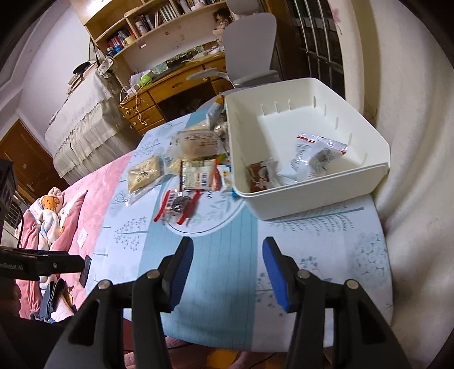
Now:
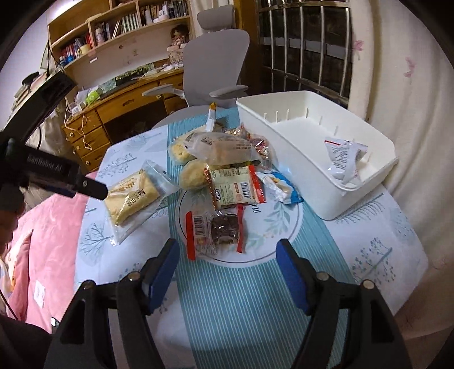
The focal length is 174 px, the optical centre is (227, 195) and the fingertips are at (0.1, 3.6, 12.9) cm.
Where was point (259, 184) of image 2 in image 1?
[217, 175]
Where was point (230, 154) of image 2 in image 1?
[194, 150]
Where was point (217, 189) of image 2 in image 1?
[184, 176]
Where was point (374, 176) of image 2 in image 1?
[305, 184]
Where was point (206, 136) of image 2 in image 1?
[180, 136]
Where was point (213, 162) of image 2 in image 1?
[184, 156]
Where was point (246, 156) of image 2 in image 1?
[212, 151]
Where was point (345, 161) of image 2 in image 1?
[298, 162]
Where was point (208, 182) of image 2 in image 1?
[181, 170]
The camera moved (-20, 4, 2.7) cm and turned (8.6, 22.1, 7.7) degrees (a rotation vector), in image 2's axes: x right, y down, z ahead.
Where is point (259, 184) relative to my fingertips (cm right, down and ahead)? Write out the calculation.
In image 1: (217, 175)
Lens distortion: small
With the camera's turn undone = (217, 175) rotated by (-8.6, -22.1, -7.7) degrees = (144, 207)
Disparity in x = 144 − 259 = -115 px
Pixels from centre = 144 − 227 = -83 px
Depth = (focal length × move right − pixels from centre × move ahead) ÷ disparity = (174 × (-20) − (-83) × 2.7) ÷ (-115) = (-3480 − (-224.1)) ÷ (-115) = -3255.9 ÷ (-115) = 28.3 cm
Right of the camera = (x − centre x) × depth ÷ focal length = (259 − 227) × 28.3 ÷ 174 = 5.2 cm
Down from the camera = (y − centre y) × depth ÷ focal length = (184 − 195) × 28.3 ÷ 174 = -1.8 cm
Offset = (right, down, depth) − fingertips = (5.2, -1.8, 28.3) − (0.1, 3.6, 12.9) = (5.1, -5.4, 15.4) cm
Between the fingers? no
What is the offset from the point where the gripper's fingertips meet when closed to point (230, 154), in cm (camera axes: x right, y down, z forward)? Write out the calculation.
In image 1: (194, 150)
Lens distortion: small
With the camera's turn undone = (194, 150) rotated by (-8.6, -22.1, -7.7) degrees = (112, 182)
Disparity in x = 112 − 230 = -118 px
Pixels from centre = 112 − 227 = -115 px
Depth = (focal length × move right − pixels from centre × move ahead) ÷ disparity = (174 × (-20) − (-115) × 2.7) ÷ (-118) = (-3480 − (-310.5)) ÷ (-118) = -3169.5 ÷ (-118) = 26.9 cm
Right of the camera ≈ 0.4 cm
Down from the camera ≈ -6.5 cm
Offset = (right, down, depth) − fingertips = (0.4, -6.5, 26.9) − (0.1, 3.6, 12.9) = (0.3, -10.1, 14.0) cm
Between the fingers? no
